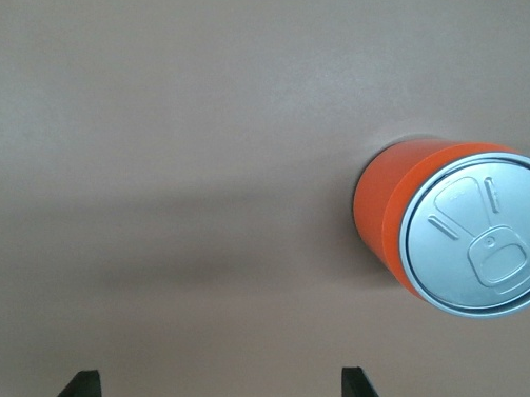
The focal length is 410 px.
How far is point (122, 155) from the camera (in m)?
0.600
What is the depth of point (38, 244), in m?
0.640
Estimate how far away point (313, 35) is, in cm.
54.7
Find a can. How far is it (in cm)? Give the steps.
Pixel: (470, 221)
Edges: (456, 314), (472, 142)
Apparent size = √((472 - 456)² + (314 - 142)²) = 173 px
Real size ≈ 17.0 cm
Depth = focal length × real size / apparent size = 410 × 17.0 / 173 = 40.3 cm
